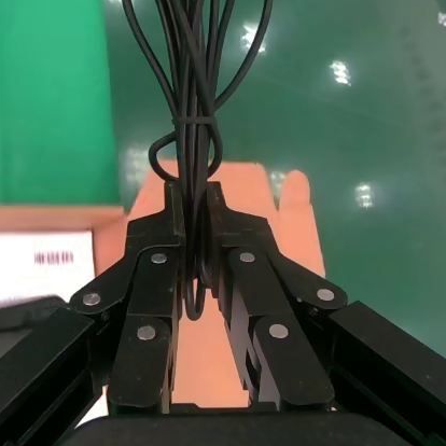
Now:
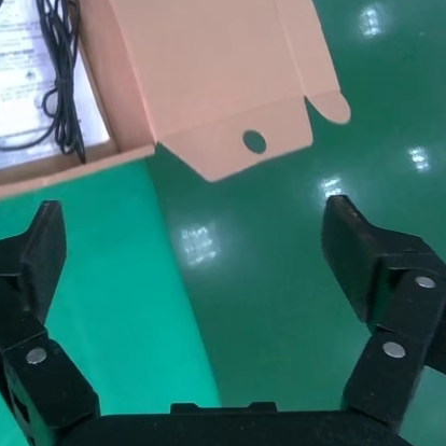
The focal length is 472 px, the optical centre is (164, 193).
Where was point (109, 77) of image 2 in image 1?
hidden
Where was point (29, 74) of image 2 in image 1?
hidden
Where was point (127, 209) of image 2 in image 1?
out of view
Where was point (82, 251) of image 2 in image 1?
out of view
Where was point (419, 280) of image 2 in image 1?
on the gripper
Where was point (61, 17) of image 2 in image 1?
hidden
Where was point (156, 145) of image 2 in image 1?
out of view
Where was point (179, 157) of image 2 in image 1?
out of view
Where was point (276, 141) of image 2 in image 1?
out of view
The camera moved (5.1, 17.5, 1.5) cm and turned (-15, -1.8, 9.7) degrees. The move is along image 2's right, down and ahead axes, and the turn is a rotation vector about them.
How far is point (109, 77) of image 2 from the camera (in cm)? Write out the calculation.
Match in image 1: hidden, so can't triangulate
Depth: about 37.9 cm
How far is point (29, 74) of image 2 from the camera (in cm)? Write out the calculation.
Match in image 1: hidden, so can't triangulate
Depth: about 36.7 cm
